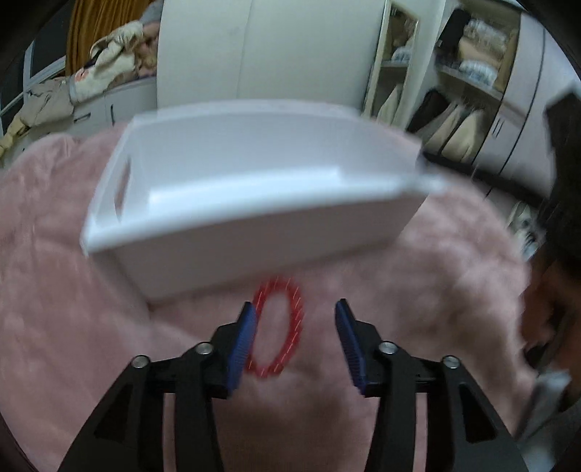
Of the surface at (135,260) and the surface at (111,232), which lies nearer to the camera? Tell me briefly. the surface at (111,232)
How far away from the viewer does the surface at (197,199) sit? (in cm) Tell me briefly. 24.7 cm.
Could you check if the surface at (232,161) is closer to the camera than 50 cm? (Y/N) Y
